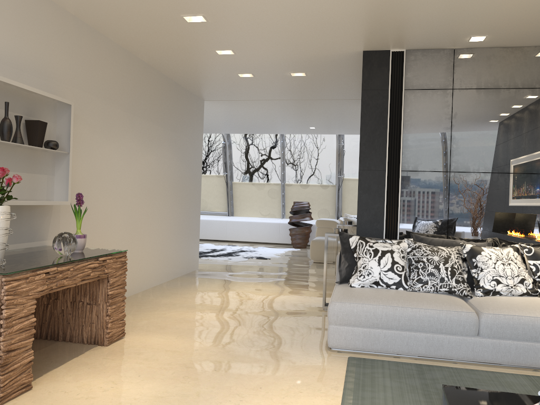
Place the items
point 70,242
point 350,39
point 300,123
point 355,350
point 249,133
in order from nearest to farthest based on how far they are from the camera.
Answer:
point 70,242
point 355,350
point 350,39
point 300,123
point 249,133

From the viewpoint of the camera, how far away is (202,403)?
9.11ft

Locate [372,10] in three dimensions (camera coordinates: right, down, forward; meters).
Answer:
(0.89, -1.67, 4.07)

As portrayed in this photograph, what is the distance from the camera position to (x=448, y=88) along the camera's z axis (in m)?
4.96

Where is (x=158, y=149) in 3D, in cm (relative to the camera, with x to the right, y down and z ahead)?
(-150, -72, 634)

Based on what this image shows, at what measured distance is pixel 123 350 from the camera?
366cm

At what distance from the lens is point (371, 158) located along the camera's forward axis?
511 centimetres

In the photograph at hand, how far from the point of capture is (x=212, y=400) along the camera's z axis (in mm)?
2818

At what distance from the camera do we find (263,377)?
10.6ft

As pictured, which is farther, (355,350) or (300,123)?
(300,123)

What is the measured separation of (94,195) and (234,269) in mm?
3764

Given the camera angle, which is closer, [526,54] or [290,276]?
[526,54]

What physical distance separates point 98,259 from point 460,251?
3.17 m

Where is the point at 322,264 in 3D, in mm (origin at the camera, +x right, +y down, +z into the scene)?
(1037, 1225, 9245)

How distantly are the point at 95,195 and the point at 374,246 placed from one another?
9.44 feet

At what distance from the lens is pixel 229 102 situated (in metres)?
8.08

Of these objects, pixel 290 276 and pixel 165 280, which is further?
pixel 290 276

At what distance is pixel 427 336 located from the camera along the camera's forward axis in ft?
12.0

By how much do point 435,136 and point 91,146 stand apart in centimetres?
360

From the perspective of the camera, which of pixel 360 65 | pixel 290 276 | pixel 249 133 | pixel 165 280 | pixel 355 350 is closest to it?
pixel 355 350

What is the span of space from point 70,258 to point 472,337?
306 cm

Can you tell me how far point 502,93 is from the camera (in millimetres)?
4857

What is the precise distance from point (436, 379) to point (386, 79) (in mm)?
3156
